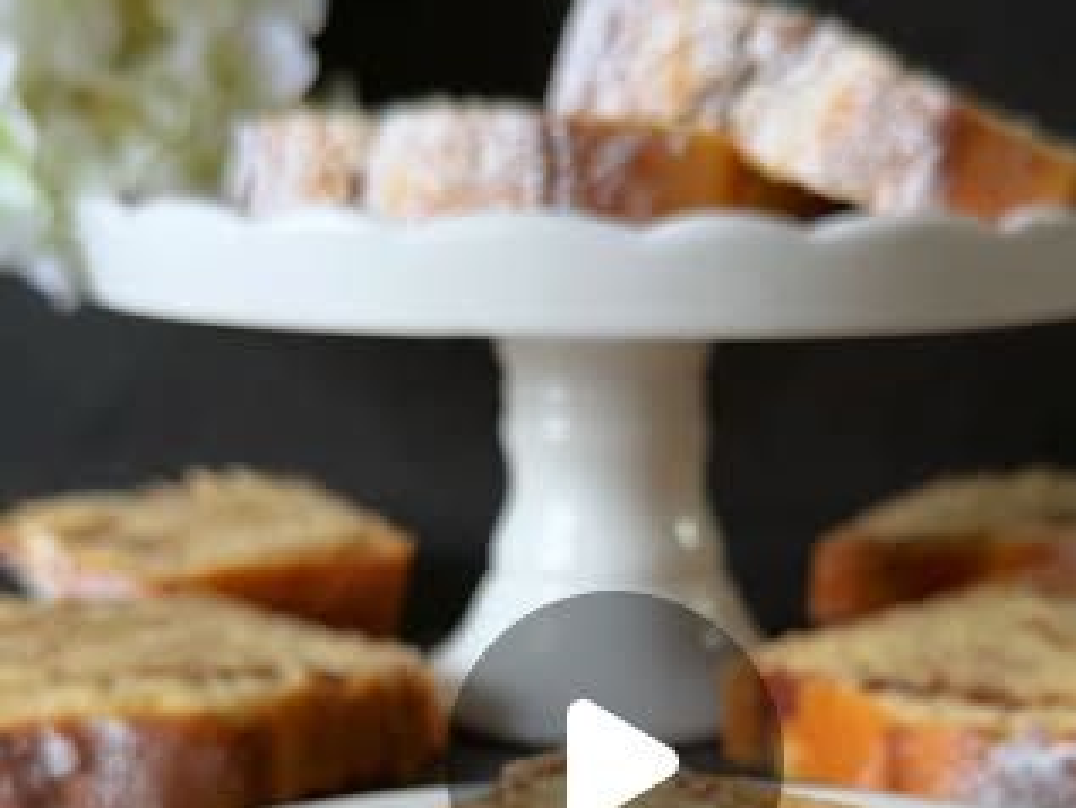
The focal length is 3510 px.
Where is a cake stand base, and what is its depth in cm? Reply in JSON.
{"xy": [599, 514], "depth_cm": 95.1}
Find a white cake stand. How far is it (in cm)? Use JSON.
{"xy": [602, 351], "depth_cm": 92.8}
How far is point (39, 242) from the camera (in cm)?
99.9
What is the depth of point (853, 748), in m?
0.867
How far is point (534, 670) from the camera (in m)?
0.919
